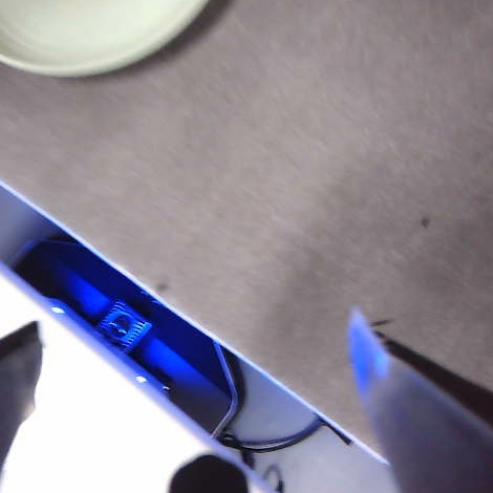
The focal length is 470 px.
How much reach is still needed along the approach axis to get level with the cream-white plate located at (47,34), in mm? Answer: 227 millimeters.
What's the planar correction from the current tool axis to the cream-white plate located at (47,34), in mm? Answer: 101 millimeters to the left, then 87 millimeters up.
